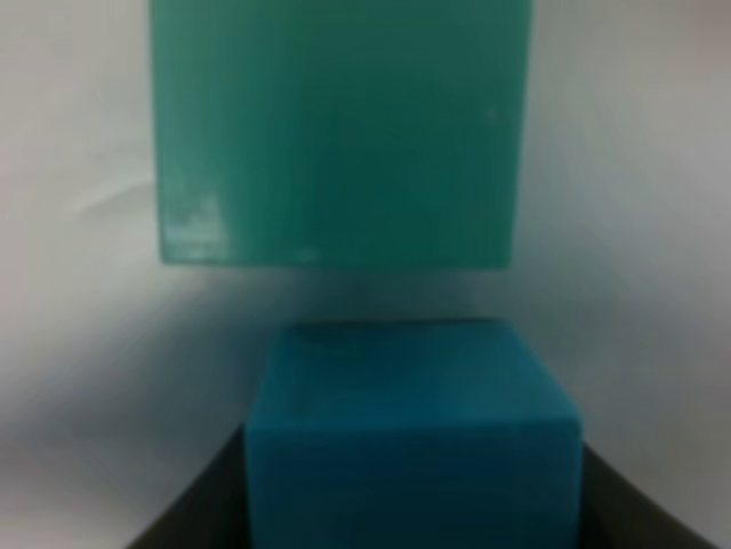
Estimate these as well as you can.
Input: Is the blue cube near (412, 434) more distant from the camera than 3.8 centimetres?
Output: yes
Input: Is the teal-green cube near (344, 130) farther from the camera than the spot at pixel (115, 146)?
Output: no
